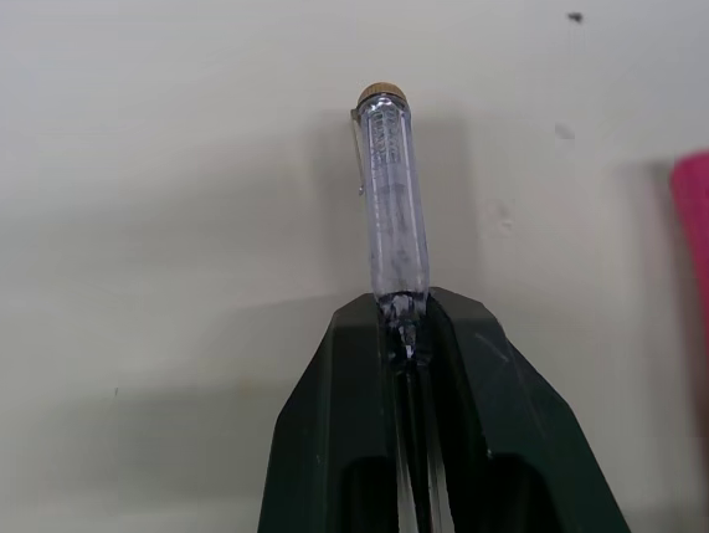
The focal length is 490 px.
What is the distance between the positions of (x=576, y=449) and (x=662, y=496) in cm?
4.8

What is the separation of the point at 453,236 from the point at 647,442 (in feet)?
0.182

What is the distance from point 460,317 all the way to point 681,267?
6.0cm

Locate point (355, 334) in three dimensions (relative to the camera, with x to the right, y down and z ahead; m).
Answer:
(0.000, 0.010, 0.074)

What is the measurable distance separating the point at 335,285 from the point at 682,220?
77 millimetres

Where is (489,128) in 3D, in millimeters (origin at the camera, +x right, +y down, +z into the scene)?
(31, -32, 112)

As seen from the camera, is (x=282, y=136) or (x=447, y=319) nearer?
(x=447, y=319)

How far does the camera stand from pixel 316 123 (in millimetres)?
112

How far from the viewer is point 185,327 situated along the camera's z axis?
102 mm

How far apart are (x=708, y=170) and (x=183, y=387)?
117 mm

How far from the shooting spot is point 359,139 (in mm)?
99

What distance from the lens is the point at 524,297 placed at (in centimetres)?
10.3

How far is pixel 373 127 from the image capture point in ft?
0.316

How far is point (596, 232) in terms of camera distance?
10.6cm

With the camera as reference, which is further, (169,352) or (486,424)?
(169,352)

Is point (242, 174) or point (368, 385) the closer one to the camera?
point (368, 385)

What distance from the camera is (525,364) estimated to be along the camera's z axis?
0.222 ft

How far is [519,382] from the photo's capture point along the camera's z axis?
0.065 meters

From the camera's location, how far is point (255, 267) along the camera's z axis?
10.5cm

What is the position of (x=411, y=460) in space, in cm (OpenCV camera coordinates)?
(0.9, 3.2, 8.0)

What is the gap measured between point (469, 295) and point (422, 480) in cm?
3.9
